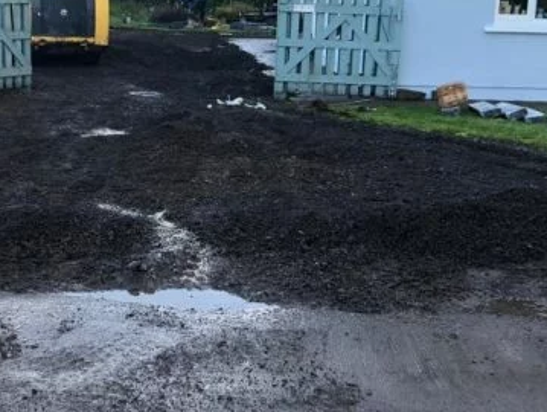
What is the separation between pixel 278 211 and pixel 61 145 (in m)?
3.90

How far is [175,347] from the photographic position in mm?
5311

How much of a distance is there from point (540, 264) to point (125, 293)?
310 centimetres

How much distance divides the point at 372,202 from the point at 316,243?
1.30m

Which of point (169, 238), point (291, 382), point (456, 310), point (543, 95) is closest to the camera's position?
point (291, 382)

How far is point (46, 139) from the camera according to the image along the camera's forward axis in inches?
446

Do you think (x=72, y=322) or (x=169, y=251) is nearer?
(x=72, y=322)

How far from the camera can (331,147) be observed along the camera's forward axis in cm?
1103

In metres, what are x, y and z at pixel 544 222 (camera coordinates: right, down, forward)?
(2.24, 0.13, 7.96)

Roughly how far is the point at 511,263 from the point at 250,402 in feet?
10.2

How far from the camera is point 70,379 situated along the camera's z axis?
484cm

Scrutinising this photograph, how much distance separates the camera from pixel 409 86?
15660 millimetres

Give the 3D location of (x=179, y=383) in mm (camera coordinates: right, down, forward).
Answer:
(-491, 920, 4866)

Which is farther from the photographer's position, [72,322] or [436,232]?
[436,232]

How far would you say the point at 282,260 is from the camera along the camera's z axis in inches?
273

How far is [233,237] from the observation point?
24.3 feet

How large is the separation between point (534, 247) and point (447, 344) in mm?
2138

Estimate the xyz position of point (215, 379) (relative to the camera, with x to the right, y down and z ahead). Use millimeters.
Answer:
(-306, 907, 4936)

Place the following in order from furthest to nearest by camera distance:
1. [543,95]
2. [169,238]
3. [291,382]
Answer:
[543,95] → [169,238] → [291,382]

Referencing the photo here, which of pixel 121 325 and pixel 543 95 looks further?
pixel 543 95

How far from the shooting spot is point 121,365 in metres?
5.04

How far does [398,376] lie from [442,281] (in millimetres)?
1702

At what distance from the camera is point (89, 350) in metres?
5.20
